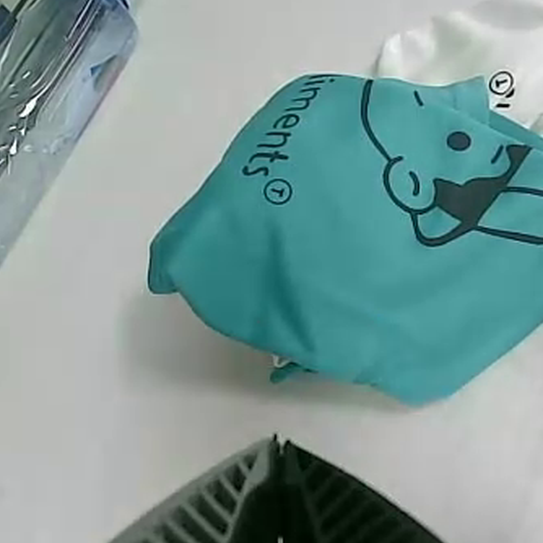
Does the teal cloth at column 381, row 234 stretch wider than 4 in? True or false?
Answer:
True.
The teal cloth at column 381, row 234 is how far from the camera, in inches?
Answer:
12.1
